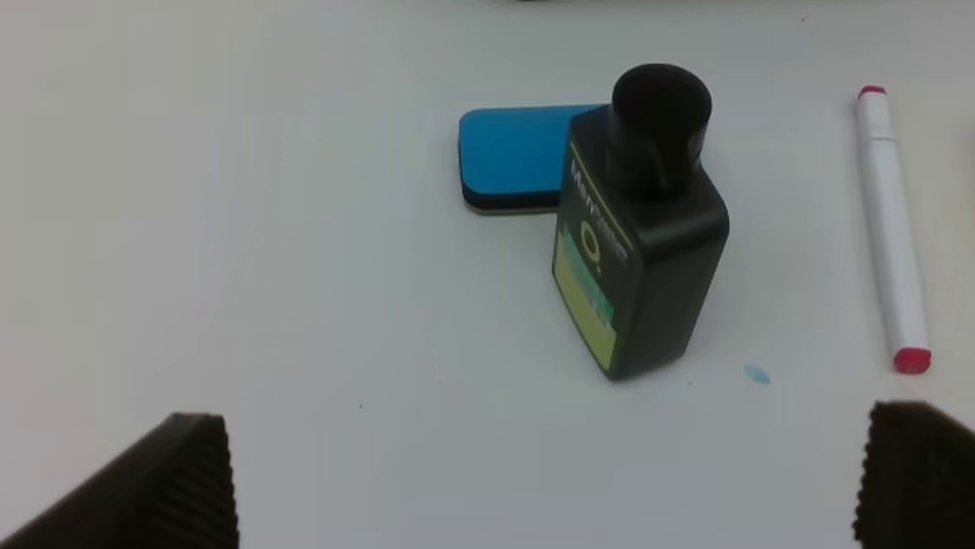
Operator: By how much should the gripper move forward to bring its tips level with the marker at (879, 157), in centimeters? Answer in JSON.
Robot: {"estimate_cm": 33}
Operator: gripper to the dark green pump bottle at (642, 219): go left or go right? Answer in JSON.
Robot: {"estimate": "right"}
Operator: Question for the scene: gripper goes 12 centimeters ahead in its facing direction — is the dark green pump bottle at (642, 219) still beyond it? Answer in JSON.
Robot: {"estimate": true}
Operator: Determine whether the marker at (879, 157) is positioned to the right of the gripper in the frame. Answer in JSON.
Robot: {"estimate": true}
